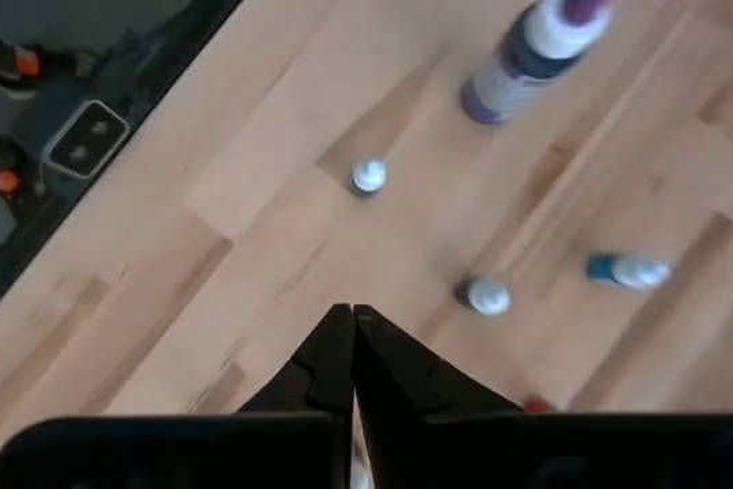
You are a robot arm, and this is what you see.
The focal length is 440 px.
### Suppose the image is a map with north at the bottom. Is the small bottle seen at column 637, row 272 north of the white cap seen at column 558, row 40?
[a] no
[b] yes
[b] yes

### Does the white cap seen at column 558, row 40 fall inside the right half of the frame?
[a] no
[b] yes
[b] yes

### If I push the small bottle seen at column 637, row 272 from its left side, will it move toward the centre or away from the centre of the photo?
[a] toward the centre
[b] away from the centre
[b] away from the centre

